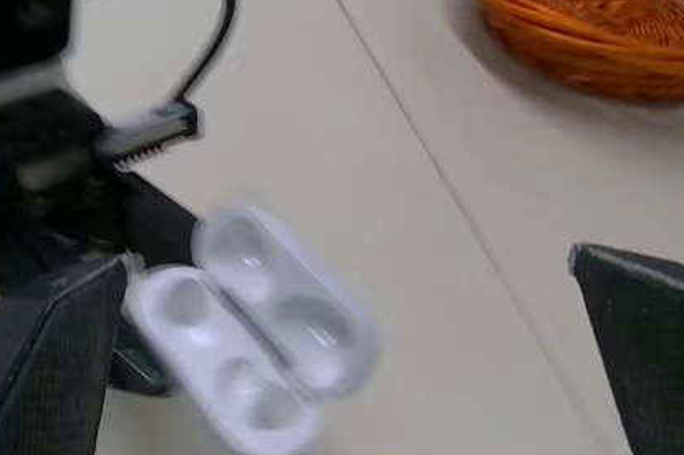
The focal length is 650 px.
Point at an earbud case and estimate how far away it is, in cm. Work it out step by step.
Position in the image: (255, 330)
Edges: (190, 394), (319, 270)
Apparent span = sqrt((319 - 190)^2 + (394 - 270)^2) = 179 px
Physical span ≈ 4.0 cm
Distance = focal length * physical span / apparent span = 650 * 4.0 / 179 = 14.5 cm
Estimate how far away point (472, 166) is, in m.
0.429
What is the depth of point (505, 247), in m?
0.384
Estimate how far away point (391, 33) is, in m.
0.527
